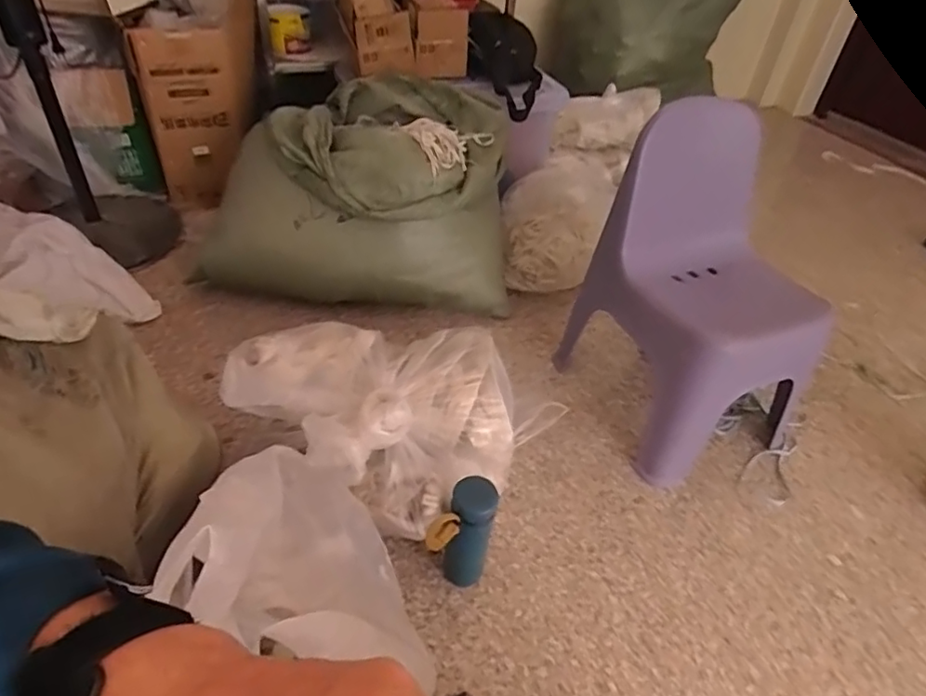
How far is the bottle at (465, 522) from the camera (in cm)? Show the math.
Endpoints: (478, 475), (453, 584)
Physical size ≈ 16.6 cm
Size in pixels = √((478 - 453)² + (584 - 475)²) = 112 px
Focal length ≈ 590 px
Distance = focal length × physical size / size in pixels = 590 × 16.6 / 112 = 87.4 cm
